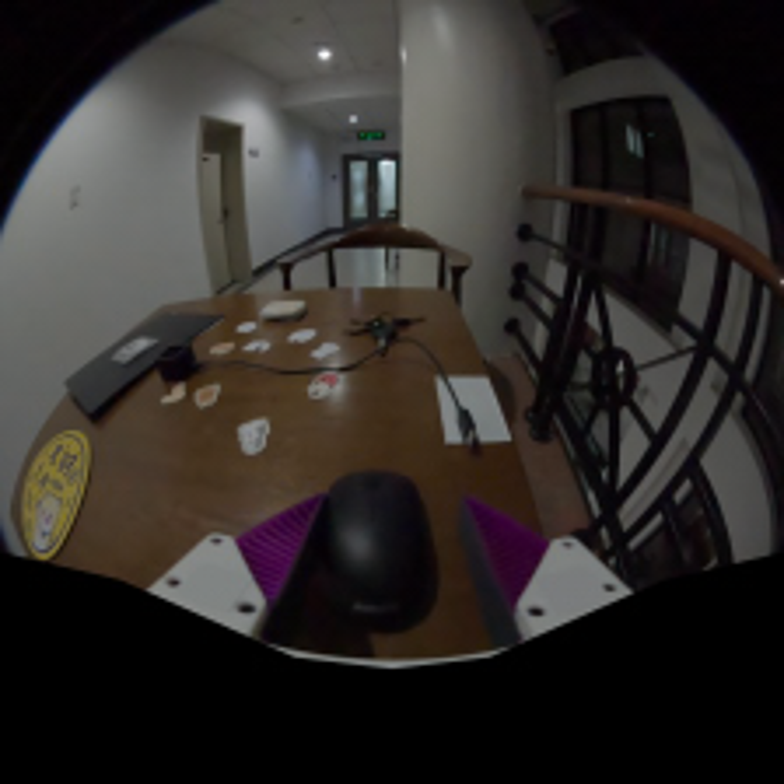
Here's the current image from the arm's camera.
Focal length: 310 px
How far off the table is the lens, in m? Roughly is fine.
0.19 meters
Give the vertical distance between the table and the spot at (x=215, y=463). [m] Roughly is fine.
0.00 meters
